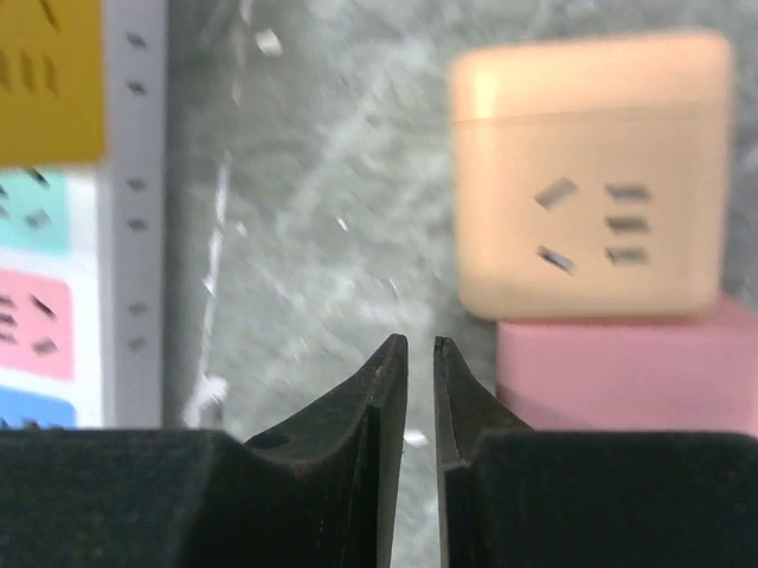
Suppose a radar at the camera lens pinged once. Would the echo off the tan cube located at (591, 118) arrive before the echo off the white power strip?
yes
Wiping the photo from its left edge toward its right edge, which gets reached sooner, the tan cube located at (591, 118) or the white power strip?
the white power strip
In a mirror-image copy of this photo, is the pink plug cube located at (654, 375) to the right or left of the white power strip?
left
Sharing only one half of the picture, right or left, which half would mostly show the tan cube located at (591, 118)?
right
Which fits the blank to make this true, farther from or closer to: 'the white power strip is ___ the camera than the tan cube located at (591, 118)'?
farther from
